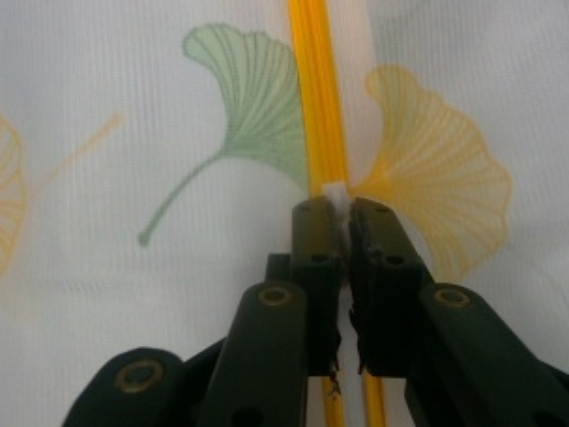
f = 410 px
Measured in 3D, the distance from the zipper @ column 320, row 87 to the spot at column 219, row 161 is 3.3 cm.
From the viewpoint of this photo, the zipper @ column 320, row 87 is 10.6 cm away.
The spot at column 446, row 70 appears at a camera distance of 10.7 cm.
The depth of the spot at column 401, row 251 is 7.7 cm.
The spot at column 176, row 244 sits 10.5 cm from the camera.
